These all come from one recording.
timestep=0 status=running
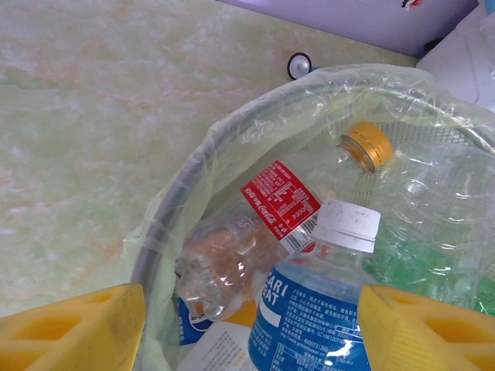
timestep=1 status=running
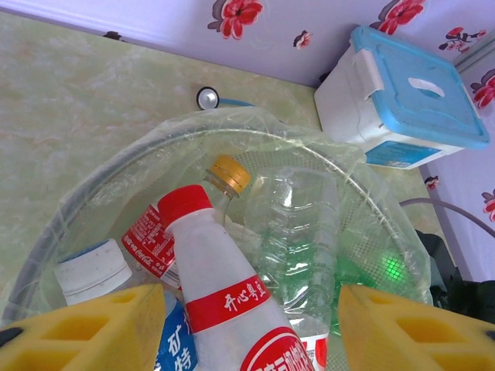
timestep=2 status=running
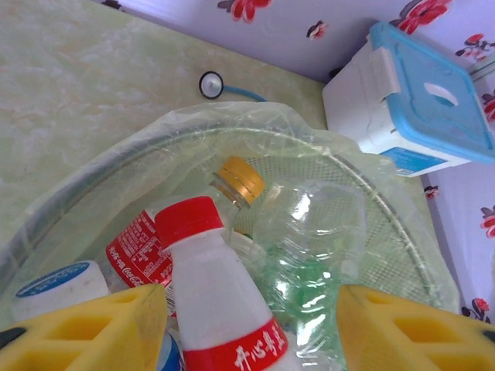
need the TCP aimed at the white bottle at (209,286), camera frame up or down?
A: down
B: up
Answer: A: down
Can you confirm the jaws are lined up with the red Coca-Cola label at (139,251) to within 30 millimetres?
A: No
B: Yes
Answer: A: No
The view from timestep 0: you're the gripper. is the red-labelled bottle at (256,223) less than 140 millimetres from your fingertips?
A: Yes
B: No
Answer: A: Yes
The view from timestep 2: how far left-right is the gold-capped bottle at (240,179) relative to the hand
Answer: left 8 millimetres
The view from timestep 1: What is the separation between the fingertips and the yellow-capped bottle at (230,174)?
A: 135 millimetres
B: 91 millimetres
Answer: A: 135 millimetres
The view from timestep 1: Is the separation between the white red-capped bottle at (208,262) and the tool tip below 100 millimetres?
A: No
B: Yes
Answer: B: Yes
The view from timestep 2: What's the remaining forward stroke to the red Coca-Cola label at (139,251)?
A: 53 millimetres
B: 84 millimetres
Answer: A: 53 millimetres
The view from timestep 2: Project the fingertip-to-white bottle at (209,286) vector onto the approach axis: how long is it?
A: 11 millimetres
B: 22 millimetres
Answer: B: 22 millimetres
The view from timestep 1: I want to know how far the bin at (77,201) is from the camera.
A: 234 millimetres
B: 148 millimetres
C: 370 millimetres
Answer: B: 148 millimetres
